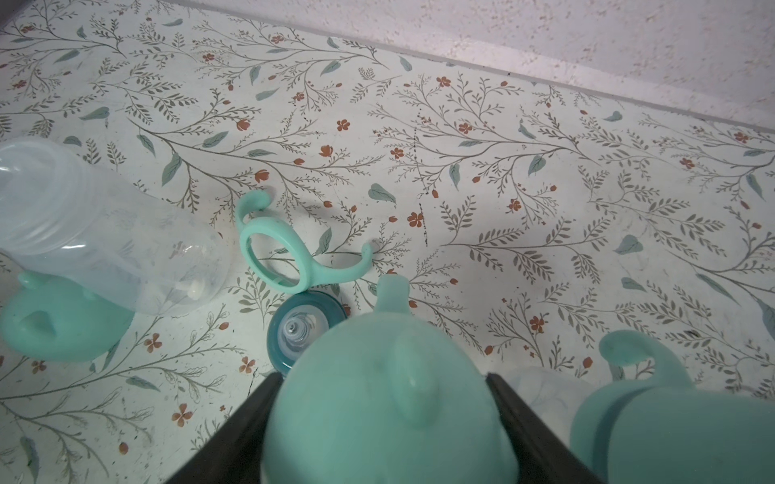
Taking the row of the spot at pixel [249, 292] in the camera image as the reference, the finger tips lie below it.
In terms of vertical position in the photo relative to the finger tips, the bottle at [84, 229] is further up.
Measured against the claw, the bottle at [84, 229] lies left.
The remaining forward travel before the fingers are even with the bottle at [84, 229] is 0.06 m.
